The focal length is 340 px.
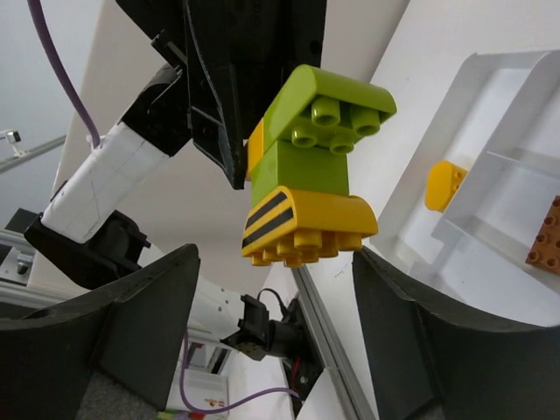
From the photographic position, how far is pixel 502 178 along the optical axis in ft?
1.156

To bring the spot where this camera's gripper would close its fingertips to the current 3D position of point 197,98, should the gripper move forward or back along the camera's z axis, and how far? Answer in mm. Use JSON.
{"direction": "forward", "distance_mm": 62}

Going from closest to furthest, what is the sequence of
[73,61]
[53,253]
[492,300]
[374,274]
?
1. [374,274]
2. [492,300]
3. [53,253]
4. [73,61]

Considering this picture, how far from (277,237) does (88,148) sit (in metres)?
0.720

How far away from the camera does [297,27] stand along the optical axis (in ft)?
0.642

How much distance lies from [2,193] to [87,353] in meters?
2.768

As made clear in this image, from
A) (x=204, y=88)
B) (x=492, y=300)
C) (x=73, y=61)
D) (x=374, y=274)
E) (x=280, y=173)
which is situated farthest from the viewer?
(x=73, y=61)

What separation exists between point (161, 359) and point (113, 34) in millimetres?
716

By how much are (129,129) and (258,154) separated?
21.6 cm

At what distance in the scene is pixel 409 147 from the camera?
532 mm

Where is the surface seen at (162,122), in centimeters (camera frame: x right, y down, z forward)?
(-11.3, -7.6, 30.7)

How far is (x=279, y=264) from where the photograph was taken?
0.866 meters

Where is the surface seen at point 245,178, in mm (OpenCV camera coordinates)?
(-21, -14, 167)

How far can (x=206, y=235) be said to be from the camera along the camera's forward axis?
0.843 metres

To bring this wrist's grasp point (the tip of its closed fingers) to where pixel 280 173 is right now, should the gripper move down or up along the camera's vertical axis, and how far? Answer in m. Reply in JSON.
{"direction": "up", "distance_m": 0.031}

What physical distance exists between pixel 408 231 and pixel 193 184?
0.505 metres

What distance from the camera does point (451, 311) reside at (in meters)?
0.077

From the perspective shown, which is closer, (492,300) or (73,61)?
(492,300)

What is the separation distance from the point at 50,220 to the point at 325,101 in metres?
0.391

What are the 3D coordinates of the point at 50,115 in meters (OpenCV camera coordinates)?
(-1.330, -0.513, 1.902)

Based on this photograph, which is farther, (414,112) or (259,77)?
(414,112)

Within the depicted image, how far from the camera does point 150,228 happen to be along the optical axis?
81.2cm

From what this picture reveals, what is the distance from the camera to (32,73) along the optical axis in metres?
1.815

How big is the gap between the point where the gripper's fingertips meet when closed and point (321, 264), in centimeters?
53.8

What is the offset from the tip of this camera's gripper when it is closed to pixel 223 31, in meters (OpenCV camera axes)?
(-0.029, -0.114, 0.034)

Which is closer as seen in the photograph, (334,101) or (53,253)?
(334,101)

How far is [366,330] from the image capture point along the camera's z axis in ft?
0.383
